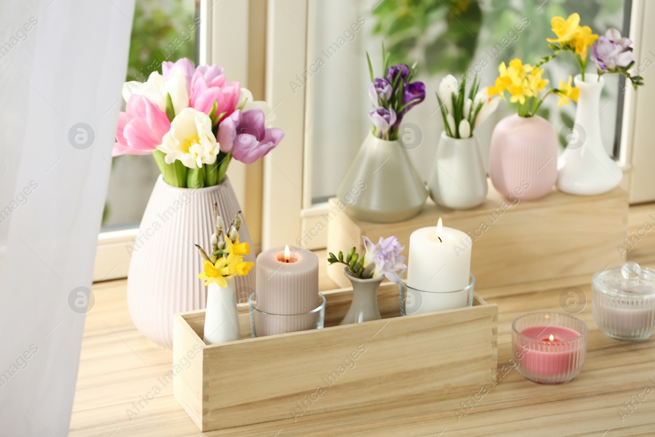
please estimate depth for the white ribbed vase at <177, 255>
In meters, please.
It's roughly 1.34 m from the lens.
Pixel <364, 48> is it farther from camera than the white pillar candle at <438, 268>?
yes
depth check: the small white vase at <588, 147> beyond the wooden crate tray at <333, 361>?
yes
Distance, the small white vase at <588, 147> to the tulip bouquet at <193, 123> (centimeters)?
56 cm
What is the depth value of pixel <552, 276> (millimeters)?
Its depth is about 1579 mm.
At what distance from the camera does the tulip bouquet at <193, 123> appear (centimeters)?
130 cm.
